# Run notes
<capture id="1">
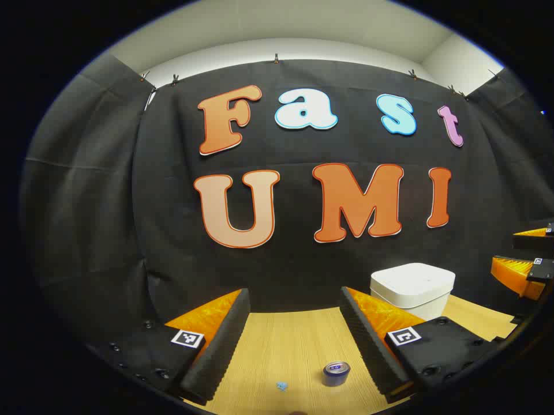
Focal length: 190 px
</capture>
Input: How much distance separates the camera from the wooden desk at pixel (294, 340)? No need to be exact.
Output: 447 millimeters.
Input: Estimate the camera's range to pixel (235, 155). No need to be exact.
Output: 642 millimeters.
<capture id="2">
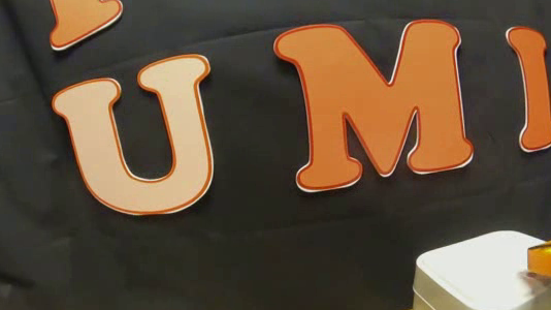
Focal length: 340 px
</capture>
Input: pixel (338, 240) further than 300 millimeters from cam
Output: Yes.
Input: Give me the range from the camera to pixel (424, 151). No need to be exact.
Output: 580 millimeters.
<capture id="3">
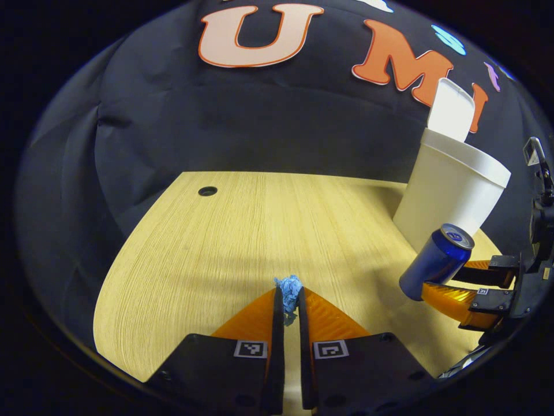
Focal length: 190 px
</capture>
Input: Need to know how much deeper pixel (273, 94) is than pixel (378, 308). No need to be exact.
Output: 158 millimeters.
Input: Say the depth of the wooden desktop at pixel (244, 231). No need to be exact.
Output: 389 millimeters.
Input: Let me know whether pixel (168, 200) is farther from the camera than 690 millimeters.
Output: No.
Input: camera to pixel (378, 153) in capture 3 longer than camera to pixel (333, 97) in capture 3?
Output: Yes.
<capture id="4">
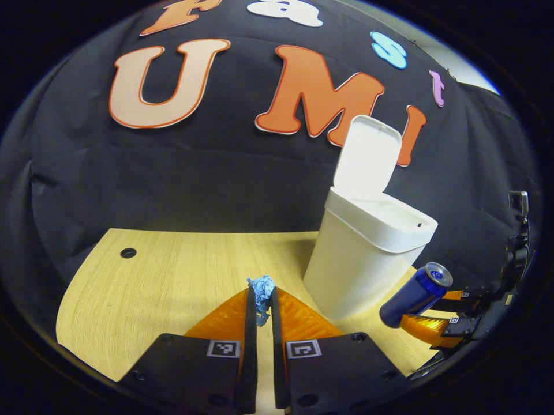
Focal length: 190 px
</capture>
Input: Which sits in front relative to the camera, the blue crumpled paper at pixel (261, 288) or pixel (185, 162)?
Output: The blue crumpled paper at pixel (261, 288).
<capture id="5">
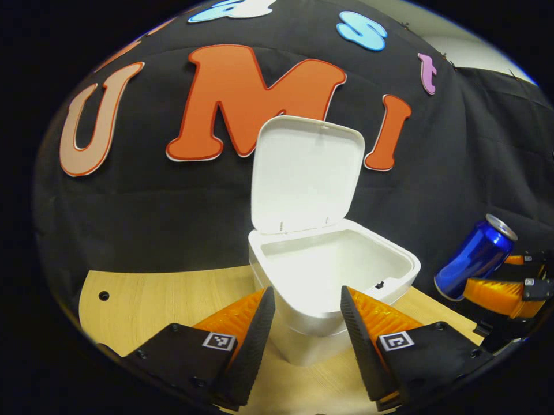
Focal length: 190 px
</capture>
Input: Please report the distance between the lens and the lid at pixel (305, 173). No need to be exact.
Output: 273 millimeters.
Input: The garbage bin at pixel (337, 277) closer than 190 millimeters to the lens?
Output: No.
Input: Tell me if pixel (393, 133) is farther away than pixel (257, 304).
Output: Yes.
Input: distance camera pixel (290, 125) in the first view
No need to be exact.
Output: 625 millimeters.
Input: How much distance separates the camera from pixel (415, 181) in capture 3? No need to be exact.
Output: 357 millimeters.
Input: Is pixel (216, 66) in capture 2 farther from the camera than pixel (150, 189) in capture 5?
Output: Yes.
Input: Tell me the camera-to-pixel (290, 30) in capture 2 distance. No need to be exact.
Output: 537 millimeters.
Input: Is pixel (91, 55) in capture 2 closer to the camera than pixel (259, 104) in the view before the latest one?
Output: No.
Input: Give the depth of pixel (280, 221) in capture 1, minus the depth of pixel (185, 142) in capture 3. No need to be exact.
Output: 144 millimeters.
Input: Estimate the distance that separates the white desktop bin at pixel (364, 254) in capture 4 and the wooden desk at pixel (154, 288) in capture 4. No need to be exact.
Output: 471 millimeters.
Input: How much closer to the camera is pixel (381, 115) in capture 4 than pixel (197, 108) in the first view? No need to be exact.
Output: 188 millimeters.
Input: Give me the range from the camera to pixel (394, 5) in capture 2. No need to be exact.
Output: 551 millimeters.
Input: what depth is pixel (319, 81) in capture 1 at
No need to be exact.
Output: 620 millimeters.
